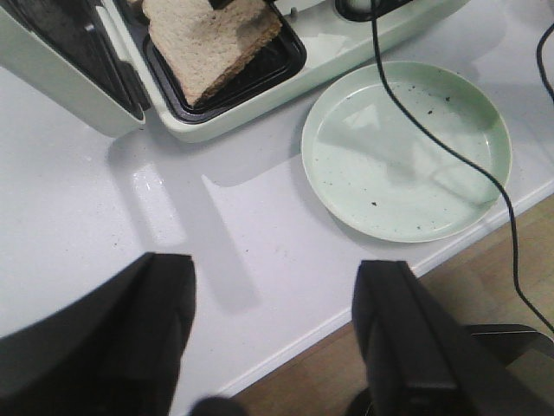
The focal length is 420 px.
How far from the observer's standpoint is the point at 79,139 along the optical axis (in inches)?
17.80

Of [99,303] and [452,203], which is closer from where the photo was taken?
[99,303]

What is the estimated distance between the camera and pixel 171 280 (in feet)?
0.335

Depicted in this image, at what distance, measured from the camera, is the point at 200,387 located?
0.351 meters

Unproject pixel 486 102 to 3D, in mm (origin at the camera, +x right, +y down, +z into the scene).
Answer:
(194, -80, 396)

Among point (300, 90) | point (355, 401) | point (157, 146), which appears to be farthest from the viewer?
point (355, 401)

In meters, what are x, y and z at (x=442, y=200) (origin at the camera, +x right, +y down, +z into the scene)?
(0.147, 0.011, 0.381)

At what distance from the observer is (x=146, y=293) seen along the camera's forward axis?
96 millimetres

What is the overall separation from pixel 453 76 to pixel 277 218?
217mm

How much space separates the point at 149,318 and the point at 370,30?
368 mm

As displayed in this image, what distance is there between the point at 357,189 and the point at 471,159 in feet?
0.354

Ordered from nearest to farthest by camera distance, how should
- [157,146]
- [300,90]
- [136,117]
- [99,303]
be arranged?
1. [99,303]
2. [136,117]
3. [300,90]
4. [157,146]

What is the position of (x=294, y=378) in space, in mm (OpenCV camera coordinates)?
(41, 461, 1040)

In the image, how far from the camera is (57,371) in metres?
0.065

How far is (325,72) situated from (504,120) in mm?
177

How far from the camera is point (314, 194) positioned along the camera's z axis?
402mm

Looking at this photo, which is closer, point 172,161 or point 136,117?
point 136,117

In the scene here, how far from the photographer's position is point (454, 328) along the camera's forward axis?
8.4 centimetres

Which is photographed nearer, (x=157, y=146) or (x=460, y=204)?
(x=460, y=204)

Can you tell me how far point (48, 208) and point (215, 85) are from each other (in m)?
0.212

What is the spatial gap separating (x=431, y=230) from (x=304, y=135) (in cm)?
14.3

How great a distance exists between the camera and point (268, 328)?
14.25 inches

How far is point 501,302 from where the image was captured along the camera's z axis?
105.0 cm
